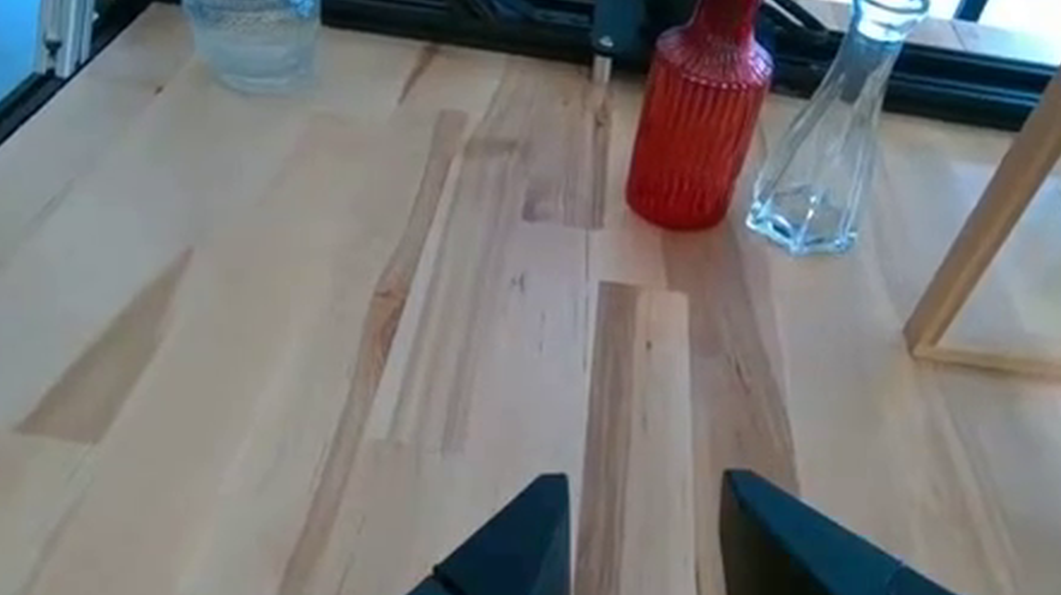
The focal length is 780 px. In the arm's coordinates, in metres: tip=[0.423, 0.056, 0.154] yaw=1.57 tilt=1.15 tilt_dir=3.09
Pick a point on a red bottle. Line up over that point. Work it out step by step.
Red bottle: pixel (711, 68)
Spot straight below the gripper: below the picture
Error right in the picture ≈ 0.060 m
Error up in the picture ≈ 0.297 m
Picture right, in the arm's axes = (cos(yaw), sin(yaw)) = (cos(1.57), sin(1.57)) = (0.001, 1.000)
Picture up, in the arm's axes = (-sin(yaw), cos(yaw)) = (-1.000, 0.001)
Move = error right × picture right + error up × picture up = 0.060 × (0.001, 1.000) + 0.297 × (-1.000, 0.001) = (-0.297, 0.060) m
Target = tip + move = (0.423, 0.056) + (-0.297, 0.060) = (0.126, 0.116) m
Distance to move = √((-0.297)² + 0.060²) = 0.303 m
Lined up to begin with (within 0.02 m)? 0.303 ≥ 0.02, so no
